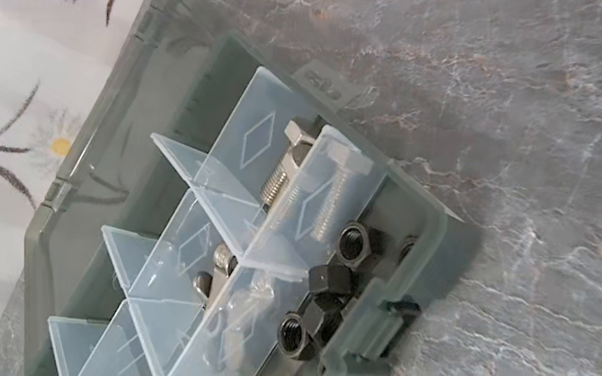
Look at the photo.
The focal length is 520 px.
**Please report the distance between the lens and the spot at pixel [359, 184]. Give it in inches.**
10.2

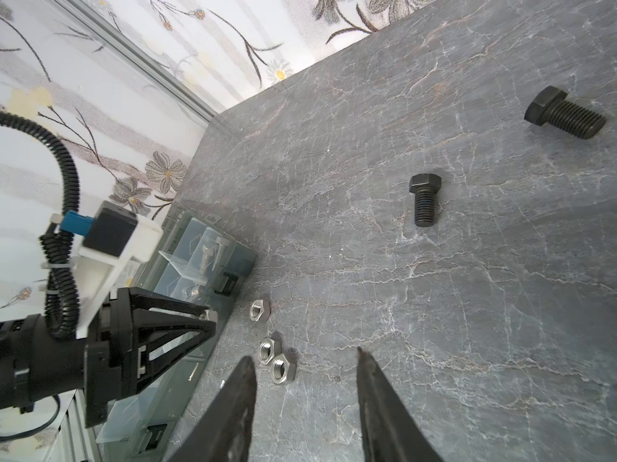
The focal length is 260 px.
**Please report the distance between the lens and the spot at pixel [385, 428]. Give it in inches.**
2.6

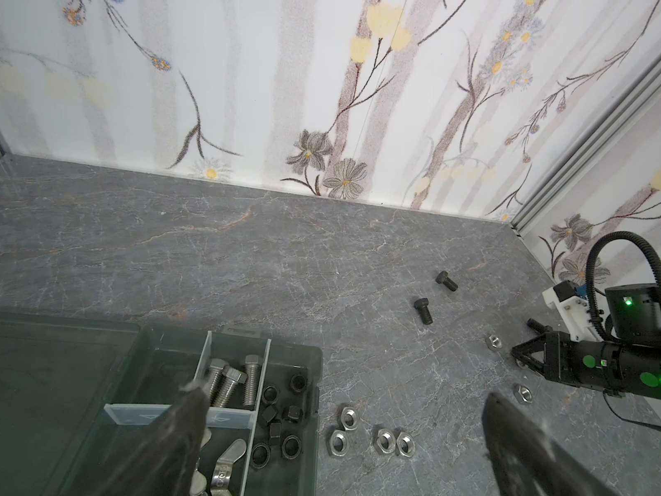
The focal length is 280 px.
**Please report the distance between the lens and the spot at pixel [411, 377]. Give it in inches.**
15.9

